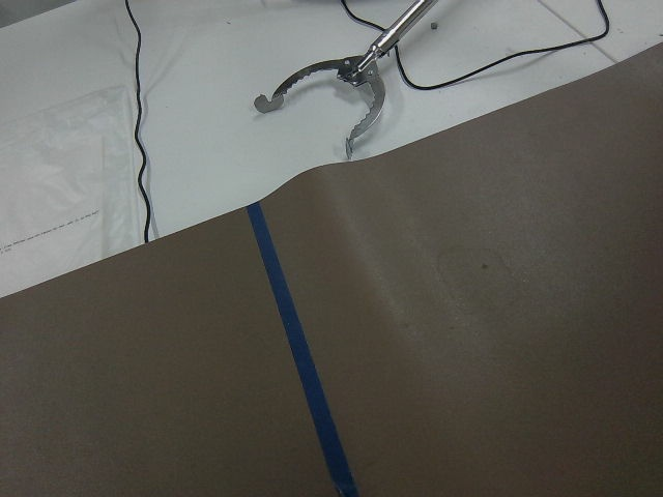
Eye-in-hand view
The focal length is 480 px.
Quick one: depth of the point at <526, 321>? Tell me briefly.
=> Close to 26.6 cm.
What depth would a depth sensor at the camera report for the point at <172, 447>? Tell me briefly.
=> Roughly 26.1 cm.
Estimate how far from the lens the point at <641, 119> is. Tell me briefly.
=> Close to 33.1 cm.
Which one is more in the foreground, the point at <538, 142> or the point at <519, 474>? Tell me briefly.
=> That would be the point at <519, 474>.
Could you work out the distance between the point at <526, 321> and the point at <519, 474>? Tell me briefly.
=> My estimate is 8.0 cm.
